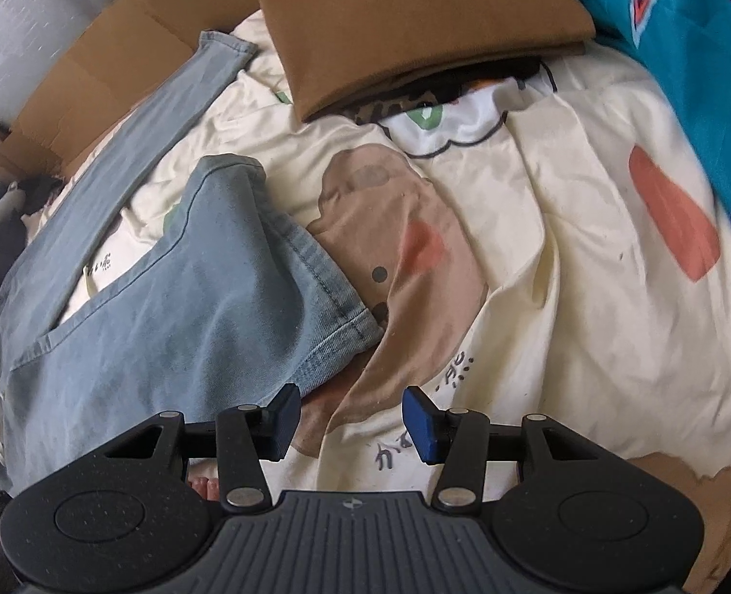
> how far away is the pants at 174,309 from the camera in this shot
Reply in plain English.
Depth: 29 cm.
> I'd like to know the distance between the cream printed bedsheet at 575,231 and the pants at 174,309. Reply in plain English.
About 32 cm, straight-line.
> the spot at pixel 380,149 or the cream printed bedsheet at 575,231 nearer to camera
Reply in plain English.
It looks like the cream printed bedsheet at 575,231 is nearer.
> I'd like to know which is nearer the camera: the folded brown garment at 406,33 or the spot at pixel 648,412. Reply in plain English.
The spot at pixel 648,412 is closer.
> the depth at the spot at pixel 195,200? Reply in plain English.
It's 27 cm away.
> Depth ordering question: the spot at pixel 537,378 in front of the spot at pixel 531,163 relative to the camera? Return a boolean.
True
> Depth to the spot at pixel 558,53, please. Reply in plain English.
Somewhere near 22 cm.
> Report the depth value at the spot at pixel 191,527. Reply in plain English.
Looks like 4 cm.
